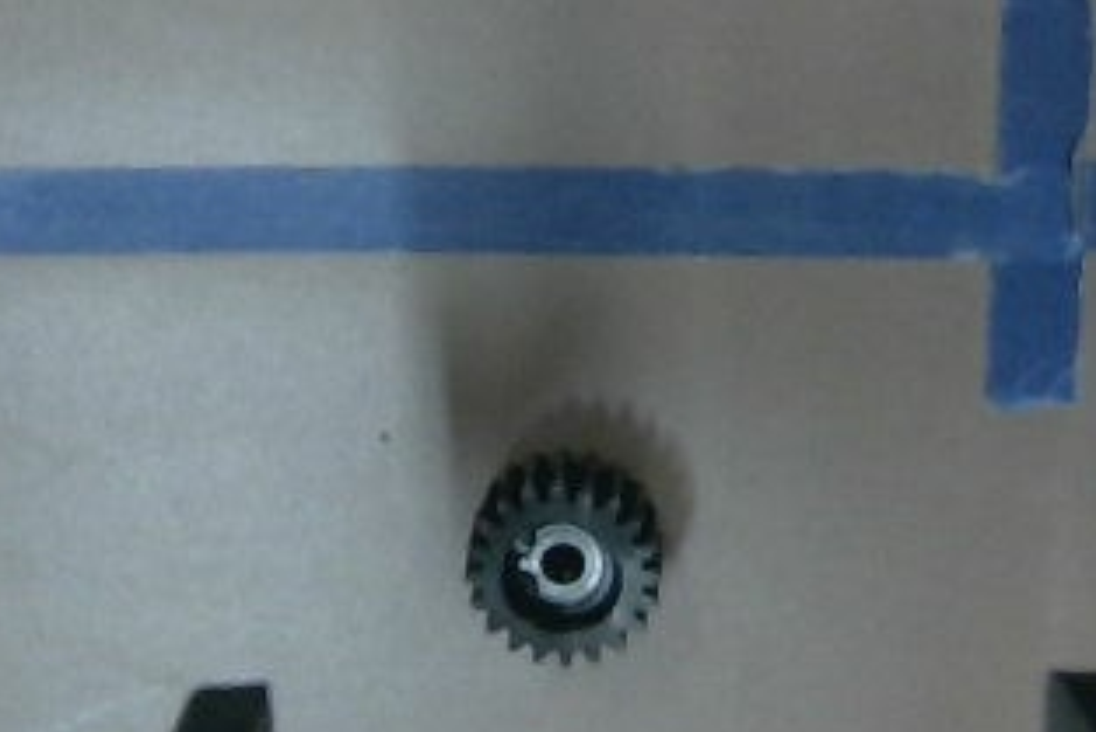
- the small black bearing gear est. width: 0.021 m
- the small black bearing gear z distance from camera: 0.181 m
